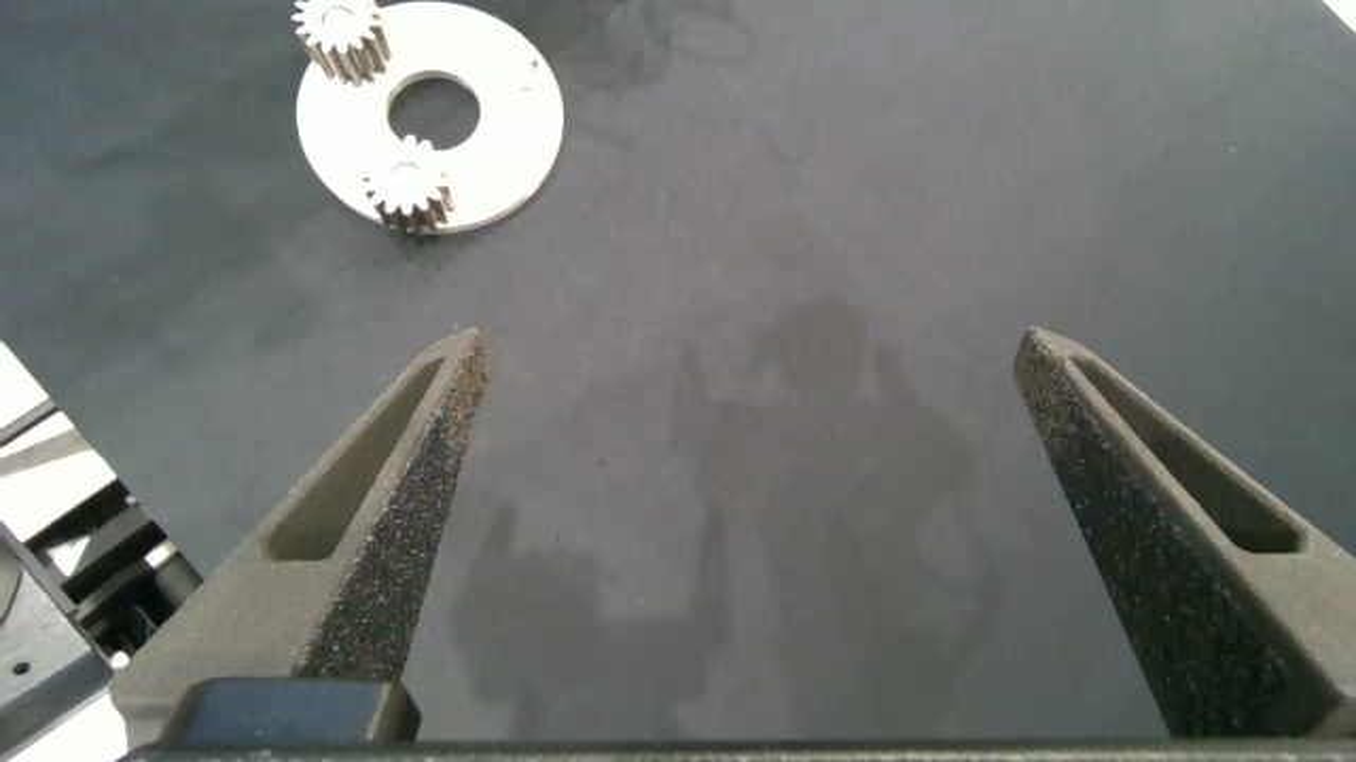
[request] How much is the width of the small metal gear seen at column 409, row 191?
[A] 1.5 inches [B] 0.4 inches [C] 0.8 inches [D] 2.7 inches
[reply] A
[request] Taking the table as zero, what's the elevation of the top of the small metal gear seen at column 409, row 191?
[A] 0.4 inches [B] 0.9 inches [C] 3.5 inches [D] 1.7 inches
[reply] B
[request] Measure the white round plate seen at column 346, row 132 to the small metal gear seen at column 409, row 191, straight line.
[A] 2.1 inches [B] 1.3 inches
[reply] A
